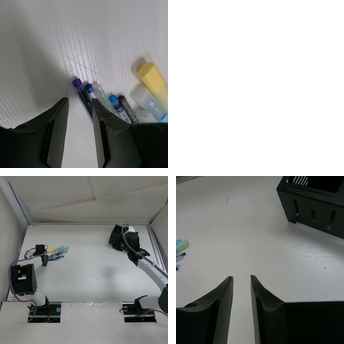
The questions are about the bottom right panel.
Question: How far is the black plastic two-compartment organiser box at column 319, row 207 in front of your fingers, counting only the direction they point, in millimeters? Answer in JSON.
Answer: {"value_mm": 115}

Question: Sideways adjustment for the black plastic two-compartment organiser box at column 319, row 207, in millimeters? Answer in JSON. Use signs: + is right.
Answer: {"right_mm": 117}

